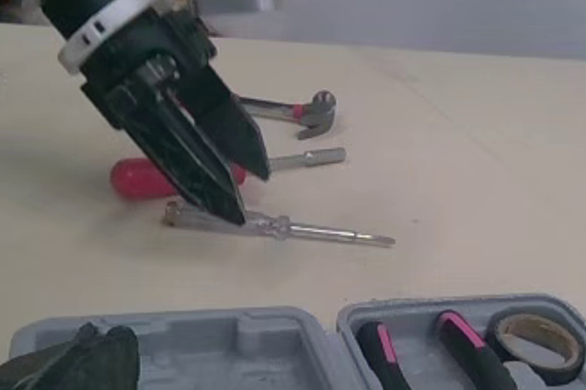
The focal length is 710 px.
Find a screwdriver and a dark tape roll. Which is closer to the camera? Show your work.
Screwdriver: at (135, 178), depth: about 38.9 cm
Dark tape roll: at (540, 331), depth: about 31.4 cm
Comparison: 31.4 < 38.9
Closer: dark tape roll
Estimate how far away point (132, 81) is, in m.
0.316
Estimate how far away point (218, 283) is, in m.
0.333
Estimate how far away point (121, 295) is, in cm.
31.3
